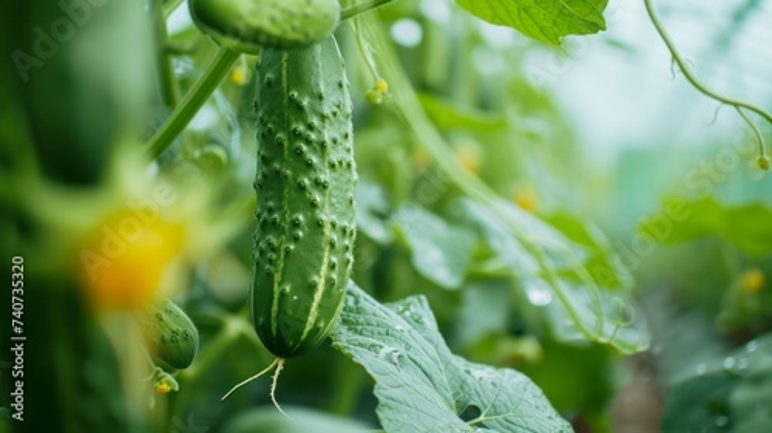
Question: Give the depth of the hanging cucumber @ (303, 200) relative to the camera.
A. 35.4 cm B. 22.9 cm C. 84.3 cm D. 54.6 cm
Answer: D

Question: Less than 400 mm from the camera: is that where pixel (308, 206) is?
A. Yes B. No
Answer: B

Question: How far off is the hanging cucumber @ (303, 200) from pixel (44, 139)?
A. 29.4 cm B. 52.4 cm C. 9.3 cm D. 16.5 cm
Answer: D

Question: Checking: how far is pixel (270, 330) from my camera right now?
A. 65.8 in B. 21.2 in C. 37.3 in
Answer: B

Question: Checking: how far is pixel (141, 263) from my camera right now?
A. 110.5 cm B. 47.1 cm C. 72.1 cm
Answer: C

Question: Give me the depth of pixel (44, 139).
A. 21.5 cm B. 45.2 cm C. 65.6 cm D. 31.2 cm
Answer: C

